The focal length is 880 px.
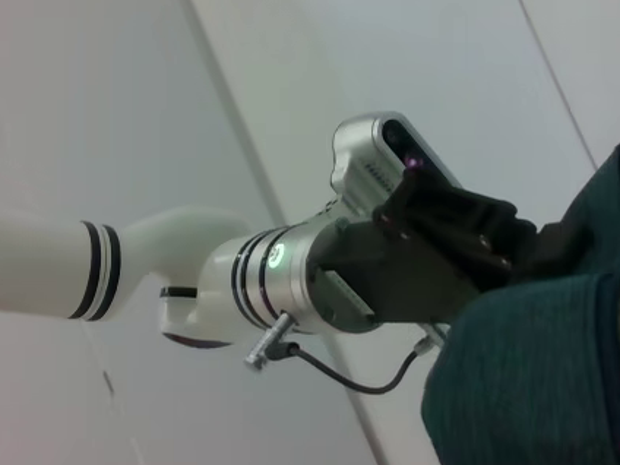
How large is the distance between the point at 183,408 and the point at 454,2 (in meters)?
0.924

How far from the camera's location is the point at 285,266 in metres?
0.437

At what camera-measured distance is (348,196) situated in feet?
1.584

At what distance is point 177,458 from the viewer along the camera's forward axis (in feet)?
4.993

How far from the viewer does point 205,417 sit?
5.052ft

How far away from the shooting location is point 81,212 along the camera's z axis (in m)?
1.552

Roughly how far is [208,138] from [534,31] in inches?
35.64

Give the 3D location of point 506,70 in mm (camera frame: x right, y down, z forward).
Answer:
(187, -154, 837)

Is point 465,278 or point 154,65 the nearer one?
point 465,278

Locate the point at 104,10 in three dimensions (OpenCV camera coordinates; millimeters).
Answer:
(-367, -397, 1609)

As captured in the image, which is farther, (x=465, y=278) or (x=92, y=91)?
(x=92, y=91)

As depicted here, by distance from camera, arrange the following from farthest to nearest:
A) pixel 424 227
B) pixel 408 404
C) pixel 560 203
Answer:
1. pixel 408 404
2. pixel 560 203
3. pixel 424 227

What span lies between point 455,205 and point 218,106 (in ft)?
4.342

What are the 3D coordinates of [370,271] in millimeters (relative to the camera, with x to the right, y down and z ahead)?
(27, 17, 387)

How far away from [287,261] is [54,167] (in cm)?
120.5

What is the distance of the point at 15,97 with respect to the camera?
5.122 ft

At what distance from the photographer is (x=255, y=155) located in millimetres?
1593

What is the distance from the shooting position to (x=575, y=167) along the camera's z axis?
801 mm

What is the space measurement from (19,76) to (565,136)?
1.079 m

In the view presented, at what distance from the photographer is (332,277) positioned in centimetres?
41.6

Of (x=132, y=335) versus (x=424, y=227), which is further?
(x=132, y=335)

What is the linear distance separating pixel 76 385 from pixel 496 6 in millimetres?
1008

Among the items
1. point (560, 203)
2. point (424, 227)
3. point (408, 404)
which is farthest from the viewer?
point (408, 404)
